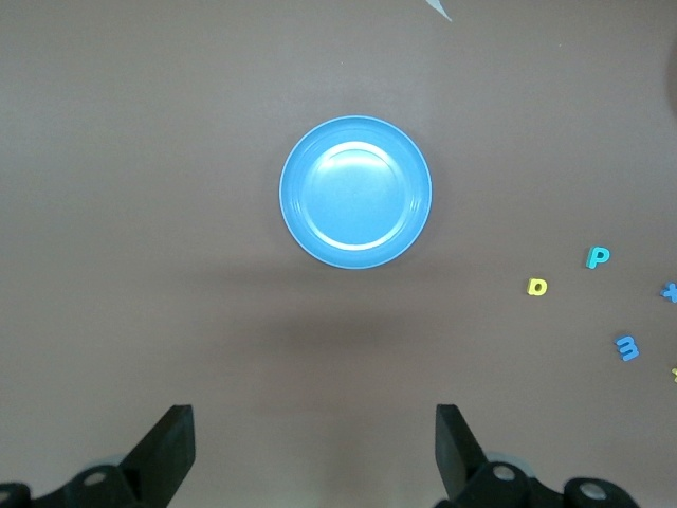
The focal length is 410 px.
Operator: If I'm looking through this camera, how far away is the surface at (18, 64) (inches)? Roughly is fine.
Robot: 20 in
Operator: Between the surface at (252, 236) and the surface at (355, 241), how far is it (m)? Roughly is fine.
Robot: 0.14 m
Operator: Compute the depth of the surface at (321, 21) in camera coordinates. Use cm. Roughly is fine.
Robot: 51 cm
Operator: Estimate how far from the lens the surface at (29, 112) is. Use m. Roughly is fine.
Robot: 0.53 m
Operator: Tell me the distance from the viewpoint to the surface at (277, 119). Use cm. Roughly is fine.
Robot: 53 cm
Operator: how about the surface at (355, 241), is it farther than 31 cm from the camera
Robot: yes
